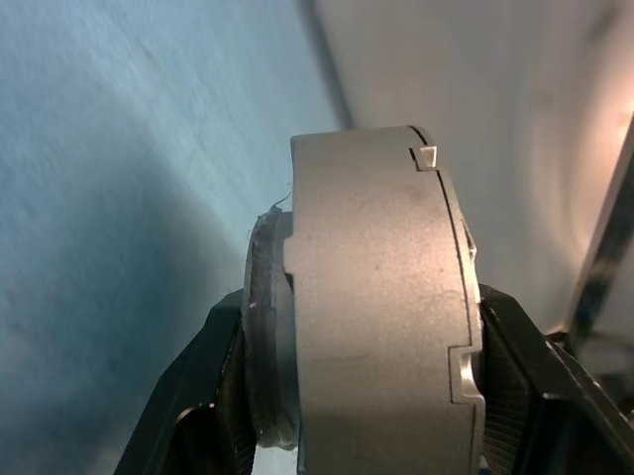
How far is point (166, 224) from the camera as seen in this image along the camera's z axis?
0.456ft

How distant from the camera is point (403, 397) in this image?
0.06m

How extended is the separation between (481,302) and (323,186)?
40 millimetres

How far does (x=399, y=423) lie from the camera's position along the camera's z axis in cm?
6.3

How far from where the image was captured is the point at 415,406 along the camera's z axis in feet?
0.20

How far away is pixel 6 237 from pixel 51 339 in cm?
2.5

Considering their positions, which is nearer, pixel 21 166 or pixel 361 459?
pixel 361 459

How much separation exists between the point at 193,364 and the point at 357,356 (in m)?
0.03

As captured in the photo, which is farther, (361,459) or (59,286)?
(59,286)

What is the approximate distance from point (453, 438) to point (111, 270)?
94 millimetres

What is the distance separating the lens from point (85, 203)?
104 millimetres

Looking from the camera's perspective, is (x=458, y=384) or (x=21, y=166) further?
(x=21, y=166)

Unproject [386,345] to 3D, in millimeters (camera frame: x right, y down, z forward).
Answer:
(11, 17, 64)

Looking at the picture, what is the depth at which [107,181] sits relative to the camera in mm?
114

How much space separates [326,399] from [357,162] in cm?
4.7

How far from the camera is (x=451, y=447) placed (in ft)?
0.21

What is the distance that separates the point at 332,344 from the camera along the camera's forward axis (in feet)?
0.21

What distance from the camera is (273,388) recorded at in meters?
0.07

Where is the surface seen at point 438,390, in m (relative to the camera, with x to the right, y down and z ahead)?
(0.019, 0.024, 0.062)

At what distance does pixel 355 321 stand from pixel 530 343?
0.104 ft

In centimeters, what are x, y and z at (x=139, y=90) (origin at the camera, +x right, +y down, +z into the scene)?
(-6.2, -5.2, 13.4)
